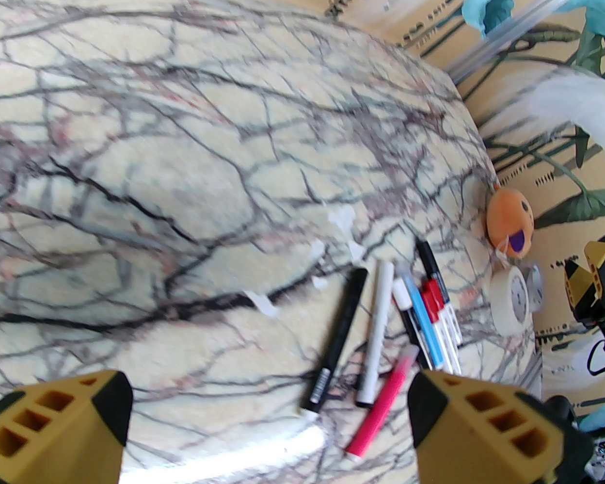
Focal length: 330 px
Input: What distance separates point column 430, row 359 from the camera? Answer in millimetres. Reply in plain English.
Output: Around 313mm.
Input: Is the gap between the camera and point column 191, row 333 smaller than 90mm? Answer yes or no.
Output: No
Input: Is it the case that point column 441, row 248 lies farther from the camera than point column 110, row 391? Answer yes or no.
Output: Yes
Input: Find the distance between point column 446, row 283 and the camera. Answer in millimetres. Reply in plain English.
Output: It's roughly 383mm from the lens.
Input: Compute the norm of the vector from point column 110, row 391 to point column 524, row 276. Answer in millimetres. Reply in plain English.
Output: roughly 630mm
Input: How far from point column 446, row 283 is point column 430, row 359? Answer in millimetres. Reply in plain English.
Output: 111mm
